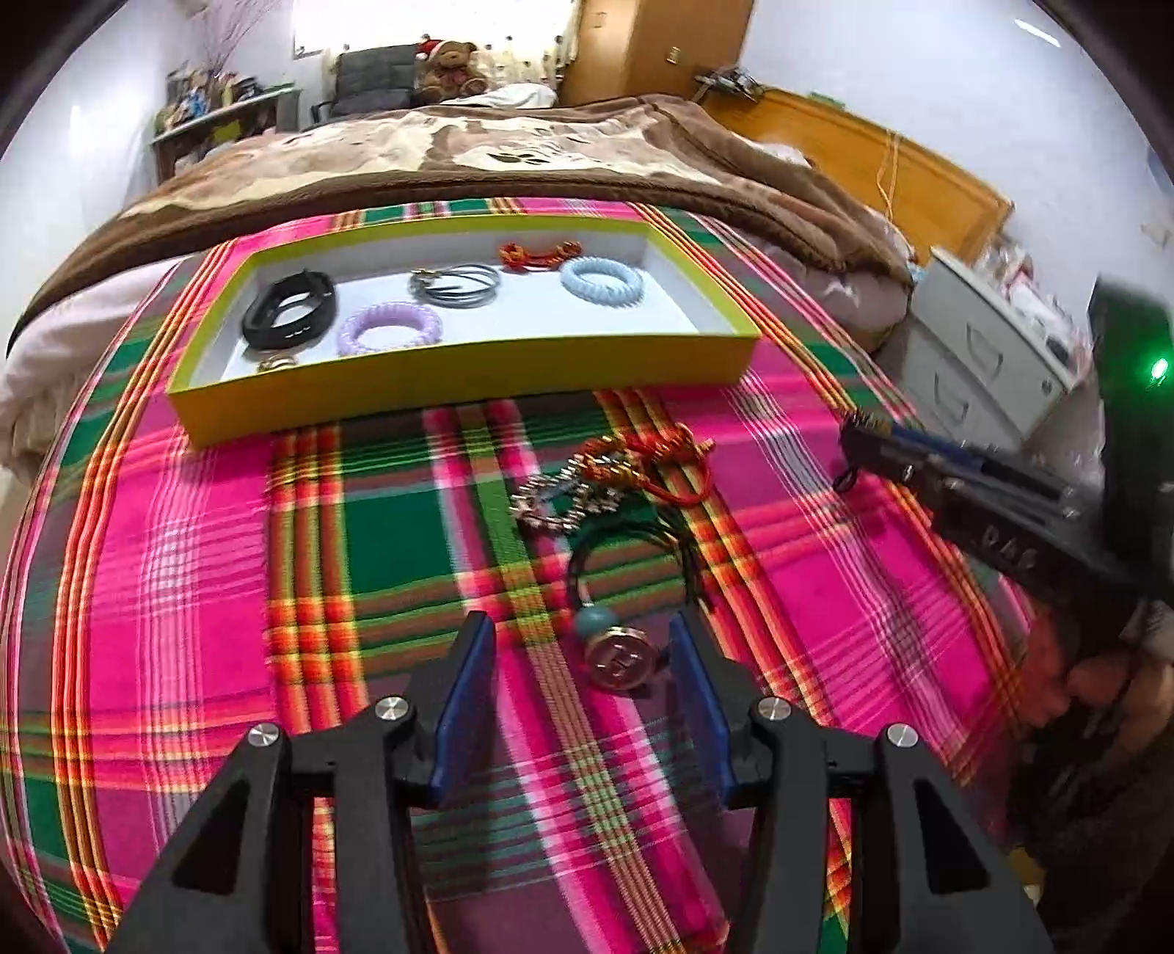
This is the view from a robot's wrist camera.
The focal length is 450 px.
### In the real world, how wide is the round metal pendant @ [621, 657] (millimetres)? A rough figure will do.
20 mm

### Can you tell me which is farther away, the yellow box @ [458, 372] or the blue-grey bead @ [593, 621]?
The yellow box

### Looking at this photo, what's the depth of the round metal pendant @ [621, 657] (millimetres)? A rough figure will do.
124 mm

